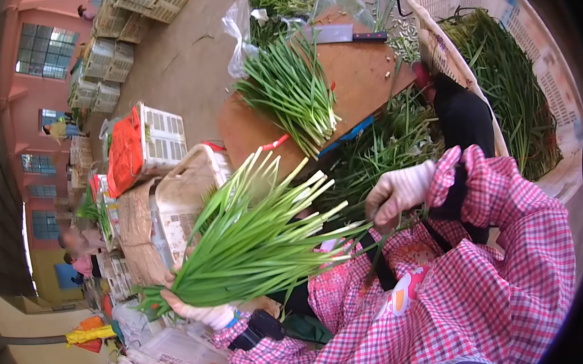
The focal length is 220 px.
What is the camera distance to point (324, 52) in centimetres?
55.6

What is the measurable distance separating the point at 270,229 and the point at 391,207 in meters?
0.182

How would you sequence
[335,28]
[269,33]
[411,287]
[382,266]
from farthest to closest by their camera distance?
[269,33], [335,28], [382,266], [411,287]

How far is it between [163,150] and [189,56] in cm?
80.9

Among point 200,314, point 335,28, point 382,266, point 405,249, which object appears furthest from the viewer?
point 335,28

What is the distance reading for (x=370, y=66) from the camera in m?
0.494

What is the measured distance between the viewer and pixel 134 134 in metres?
0.950

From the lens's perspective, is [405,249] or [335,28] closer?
[405,249]

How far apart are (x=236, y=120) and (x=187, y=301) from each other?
596 millimetres

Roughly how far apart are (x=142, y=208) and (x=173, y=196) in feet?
0.887

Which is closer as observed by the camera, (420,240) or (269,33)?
(420,240)

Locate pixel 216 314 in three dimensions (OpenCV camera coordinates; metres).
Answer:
(-0.118, 0.226, 0.305)

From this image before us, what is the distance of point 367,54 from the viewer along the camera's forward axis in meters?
0.496

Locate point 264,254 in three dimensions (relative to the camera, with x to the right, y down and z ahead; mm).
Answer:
(-40, 113, 324)

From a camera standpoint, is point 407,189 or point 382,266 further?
point 382,266

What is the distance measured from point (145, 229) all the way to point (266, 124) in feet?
2.994

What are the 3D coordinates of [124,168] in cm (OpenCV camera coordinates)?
(-103.6, -6.5, 108.1)

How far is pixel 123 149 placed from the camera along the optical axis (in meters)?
1.087

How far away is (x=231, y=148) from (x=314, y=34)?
471 mm

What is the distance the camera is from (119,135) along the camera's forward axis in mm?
1110

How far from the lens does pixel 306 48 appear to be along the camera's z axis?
57.6 cm

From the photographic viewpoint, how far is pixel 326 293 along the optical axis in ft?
1.451

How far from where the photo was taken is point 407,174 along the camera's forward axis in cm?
29.7
